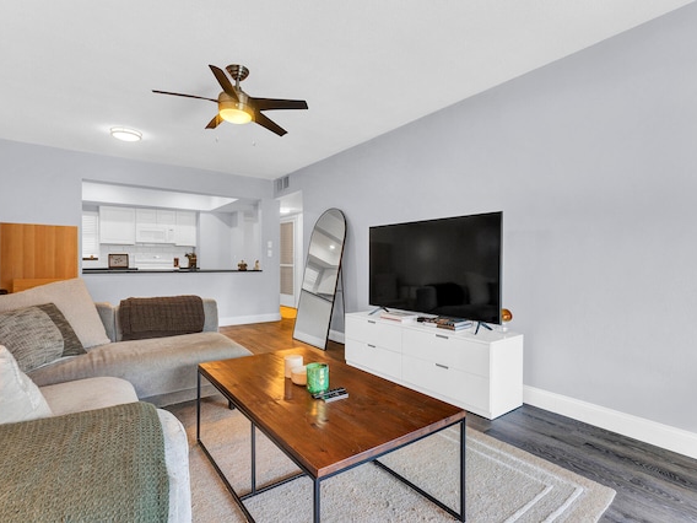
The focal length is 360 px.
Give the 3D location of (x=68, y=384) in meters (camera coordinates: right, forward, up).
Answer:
(-1.49, 1.87, -0.65)

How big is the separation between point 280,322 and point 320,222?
82.4 inches

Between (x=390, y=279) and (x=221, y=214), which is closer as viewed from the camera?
(x=390, y=279)

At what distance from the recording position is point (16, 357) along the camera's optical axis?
73.6 inches

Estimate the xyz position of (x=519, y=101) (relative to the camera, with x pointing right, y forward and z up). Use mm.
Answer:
(1328, 2843, 1247)

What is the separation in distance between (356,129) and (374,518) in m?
3.43

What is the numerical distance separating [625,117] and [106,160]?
5509 mm

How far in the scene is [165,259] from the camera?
792 centimetres

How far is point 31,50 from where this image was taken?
93.6 inches

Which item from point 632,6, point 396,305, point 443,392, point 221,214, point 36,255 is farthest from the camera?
point 221,214

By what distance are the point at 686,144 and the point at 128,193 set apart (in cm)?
739

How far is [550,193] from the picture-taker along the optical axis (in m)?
2.67

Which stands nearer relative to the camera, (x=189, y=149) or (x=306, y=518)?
(x=306, y=518)

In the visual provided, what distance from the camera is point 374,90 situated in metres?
2.99

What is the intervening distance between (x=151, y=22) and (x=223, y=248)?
644 cm

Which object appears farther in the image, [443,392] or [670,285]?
[443,392]

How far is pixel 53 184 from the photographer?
14.3 feet

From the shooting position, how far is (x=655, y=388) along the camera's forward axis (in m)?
2.20

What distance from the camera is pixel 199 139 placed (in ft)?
13.6

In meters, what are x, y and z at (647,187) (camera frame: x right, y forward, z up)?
(1.82, 2.25, 0.45)

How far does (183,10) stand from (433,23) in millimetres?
1462

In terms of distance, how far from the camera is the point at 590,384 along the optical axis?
2.47 meters

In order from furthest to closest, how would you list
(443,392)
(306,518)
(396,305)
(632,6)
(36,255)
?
(36,255), (396,305), (443,392), (632,6), (306,518)
